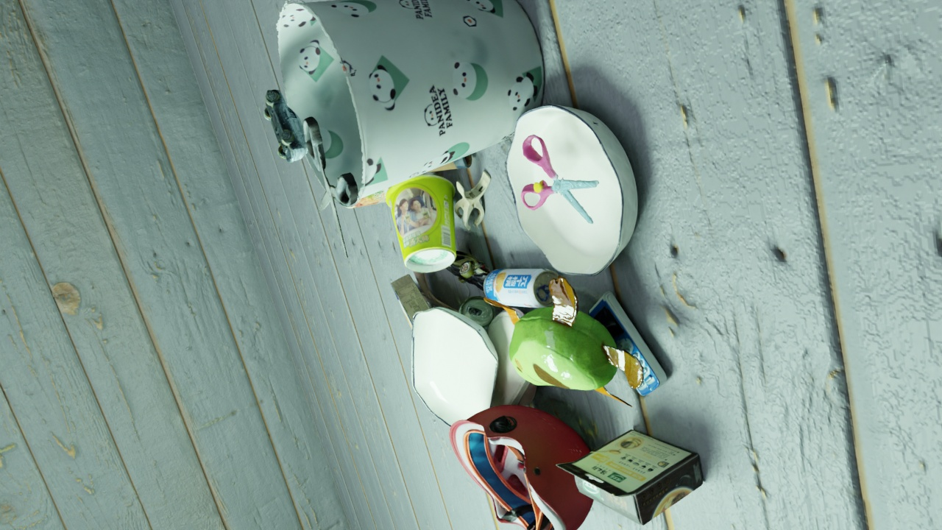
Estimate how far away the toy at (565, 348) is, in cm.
83.0
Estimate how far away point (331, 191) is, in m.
0.776
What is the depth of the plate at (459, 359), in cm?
108.2
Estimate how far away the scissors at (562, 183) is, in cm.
75.2
